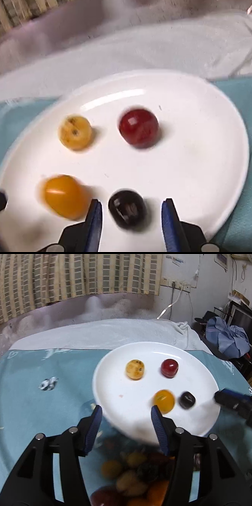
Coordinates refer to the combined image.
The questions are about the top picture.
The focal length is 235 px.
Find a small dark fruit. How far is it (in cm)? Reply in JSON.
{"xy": [127, 209], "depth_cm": 16.7}
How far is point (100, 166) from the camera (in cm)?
24.1
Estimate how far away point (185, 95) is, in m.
0.250
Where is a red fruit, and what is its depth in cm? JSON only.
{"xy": [139, 127], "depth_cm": 21.7}
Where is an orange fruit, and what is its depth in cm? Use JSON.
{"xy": [64, 196], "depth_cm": 17.8}
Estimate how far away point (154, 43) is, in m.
0.412
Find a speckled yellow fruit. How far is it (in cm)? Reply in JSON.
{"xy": [75, 132], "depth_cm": 24.9}
